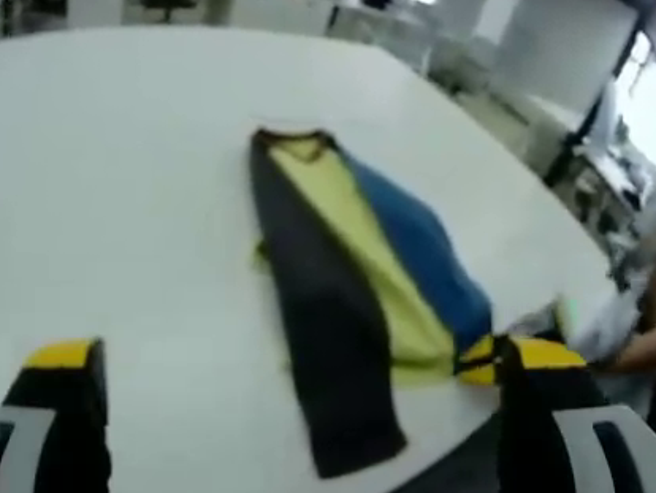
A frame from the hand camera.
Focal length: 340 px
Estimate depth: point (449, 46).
approx. 296.9 cm
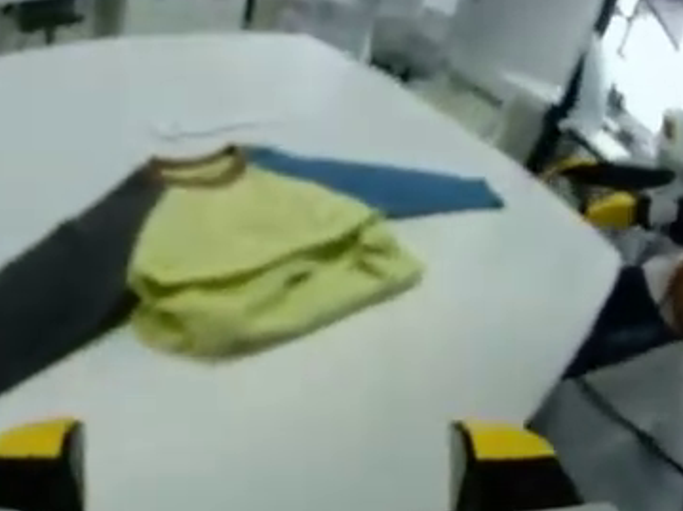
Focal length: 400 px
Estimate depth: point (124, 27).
approx. 181.8 cm
